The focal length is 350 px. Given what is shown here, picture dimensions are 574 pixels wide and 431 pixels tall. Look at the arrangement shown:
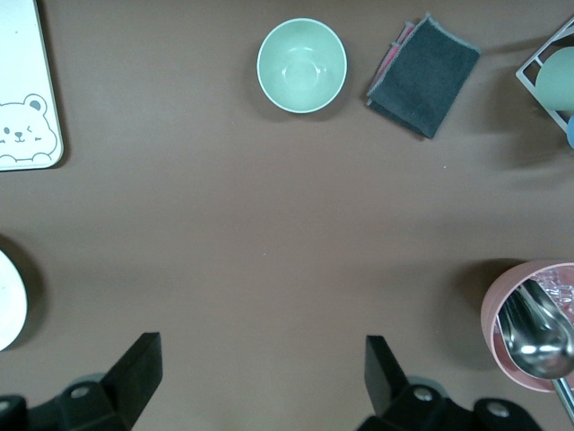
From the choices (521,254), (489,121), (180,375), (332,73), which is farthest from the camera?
(180,375)

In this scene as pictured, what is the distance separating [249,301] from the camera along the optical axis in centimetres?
57.4

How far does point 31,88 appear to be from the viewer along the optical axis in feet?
1.70

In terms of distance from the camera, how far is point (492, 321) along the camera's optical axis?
1.570 ft

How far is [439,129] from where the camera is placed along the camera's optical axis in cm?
51.8

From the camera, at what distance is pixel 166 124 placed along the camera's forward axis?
1.724ft

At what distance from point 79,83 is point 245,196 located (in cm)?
30.0

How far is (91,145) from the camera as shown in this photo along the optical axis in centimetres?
53.4

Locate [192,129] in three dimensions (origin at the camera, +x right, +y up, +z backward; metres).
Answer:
(-0.147, 0.132, -0.526)

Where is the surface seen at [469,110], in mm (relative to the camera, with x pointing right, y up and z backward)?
(268, 157, -512)

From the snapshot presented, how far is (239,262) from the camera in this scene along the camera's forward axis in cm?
56.2

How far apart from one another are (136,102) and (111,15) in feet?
0.41

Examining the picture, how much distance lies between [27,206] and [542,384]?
0.83m

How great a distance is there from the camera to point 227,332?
585mm

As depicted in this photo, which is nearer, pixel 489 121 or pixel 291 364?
pixel 489 121

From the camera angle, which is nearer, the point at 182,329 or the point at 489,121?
the point at 489,121

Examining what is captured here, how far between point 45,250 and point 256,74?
445mm
